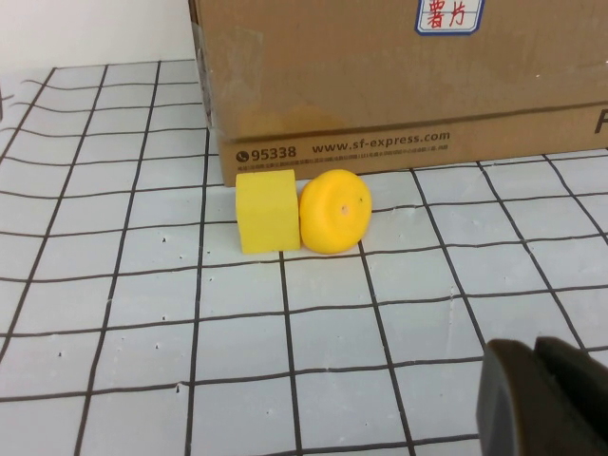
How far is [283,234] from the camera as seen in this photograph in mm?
343

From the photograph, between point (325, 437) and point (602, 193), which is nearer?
point (325, 437)

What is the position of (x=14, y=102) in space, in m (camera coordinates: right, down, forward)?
(-0.247, -0.115, 0.501)

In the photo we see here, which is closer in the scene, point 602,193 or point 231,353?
point 231,353

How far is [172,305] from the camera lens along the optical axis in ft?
1.069

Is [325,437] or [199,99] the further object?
[199,99]

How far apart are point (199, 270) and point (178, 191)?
82 mm

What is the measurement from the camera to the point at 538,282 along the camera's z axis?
32.8 centimetres

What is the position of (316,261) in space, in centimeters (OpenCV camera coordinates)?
(1.0, 1.6, 34.7)

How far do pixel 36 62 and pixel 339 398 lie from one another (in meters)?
0.451

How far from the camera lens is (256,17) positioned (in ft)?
1.040

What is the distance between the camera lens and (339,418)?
270 mm

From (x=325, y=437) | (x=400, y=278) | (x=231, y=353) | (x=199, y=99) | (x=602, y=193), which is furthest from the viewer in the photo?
(x=199, y=99)

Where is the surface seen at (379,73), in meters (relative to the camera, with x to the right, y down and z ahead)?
(0.048, -0.098, 0.350)

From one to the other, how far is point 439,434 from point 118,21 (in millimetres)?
457

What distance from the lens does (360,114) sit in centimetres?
36.9

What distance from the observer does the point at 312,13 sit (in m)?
0.320

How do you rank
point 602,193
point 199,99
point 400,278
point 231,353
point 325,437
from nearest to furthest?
point 325,437, point 231,353, point 400,278, point 602,193, point 199,99

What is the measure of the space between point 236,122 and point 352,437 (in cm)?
20.2

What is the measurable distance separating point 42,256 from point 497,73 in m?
0.306

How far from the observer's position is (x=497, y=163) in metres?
0.413

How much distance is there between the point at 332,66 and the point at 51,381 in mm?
232

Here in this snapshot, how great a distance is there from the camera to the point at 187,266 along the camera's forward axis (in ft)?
1.143
